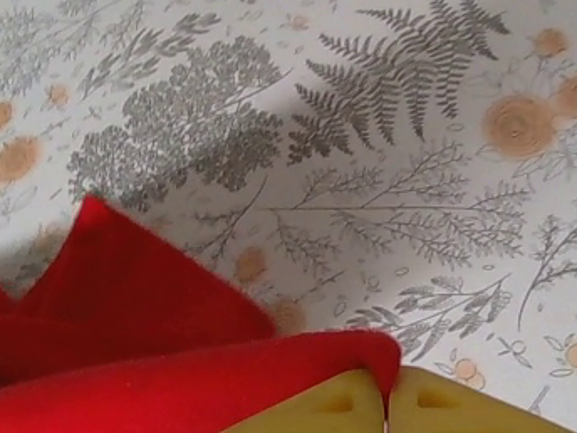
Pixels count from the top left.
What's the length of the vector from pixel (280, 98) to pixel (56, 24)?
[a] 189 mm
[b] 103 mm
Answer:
a
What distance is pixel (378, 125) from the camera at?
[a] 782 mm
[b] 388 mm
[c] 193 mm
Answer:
b
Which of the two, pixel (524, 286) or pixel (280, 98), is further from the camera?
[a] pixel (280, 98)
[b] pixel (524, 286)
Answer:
a
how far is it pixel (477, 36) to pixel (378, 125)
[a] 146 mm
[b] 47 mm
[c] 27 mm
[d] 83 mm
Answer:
d
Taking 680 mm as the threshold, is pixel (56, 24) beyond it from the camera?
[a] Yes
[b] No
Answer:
b
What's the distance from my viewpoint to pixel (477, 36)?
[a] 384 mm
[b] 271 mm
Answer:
a
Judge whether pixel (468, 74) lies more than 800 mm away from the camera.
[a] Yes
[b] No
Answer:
b
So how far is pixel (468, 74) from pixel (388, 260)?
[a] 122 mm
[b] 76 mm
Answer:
a
